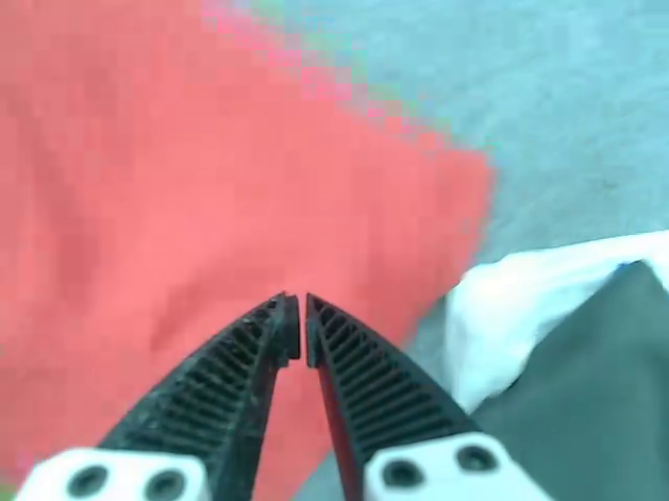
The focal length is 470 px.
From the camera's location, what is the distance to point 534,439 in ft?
0.583

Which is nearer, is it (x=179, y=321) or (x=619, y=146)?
(x=179, y=321)

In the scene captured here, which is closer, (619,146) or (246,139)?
(246,139)

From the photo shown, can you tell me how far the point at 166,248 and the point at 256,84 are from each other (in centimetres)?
7.5

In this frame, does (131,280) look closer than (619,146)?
Yes

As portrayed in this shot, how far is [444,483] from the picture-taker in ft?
0.234

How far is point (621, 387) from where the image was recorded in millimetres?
186

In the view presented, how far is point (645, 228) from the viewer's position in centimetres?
23.5

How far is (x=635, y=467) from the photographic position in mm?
187

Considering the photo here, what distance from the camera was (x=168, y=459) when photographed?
0.074 meters

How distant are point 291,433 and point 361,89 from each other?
0.500 ft

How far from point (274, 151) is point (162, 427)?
132mm

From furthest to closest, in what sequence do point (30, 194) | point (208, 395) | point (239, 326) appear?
1. point (30, 194)
2. point (239, 326)
3. point (208, 395)

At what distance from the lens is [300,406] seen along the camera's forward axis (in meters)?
0.210

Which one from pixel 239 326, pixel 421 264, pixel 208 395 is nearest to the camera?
pixel 208 395

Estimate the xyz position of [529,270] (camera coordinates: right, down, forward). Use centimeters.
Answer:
(9.3, 1.3, 22.0)

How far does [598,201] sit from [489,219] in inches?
2.23

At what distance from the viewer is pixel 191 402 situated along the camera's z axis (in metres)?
0.090

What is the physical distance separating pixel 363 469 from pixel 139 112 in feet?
0.520

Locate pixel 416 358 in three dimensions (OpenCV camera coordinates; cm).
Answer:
(4.0, 5.3, 21.9)

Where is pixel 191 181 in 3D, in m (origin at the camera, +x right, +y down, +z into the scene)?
(-0.055, -0.025, 0.191)

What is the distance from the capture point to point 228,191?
194mm

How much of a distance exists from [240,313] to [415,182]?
95 millimetres
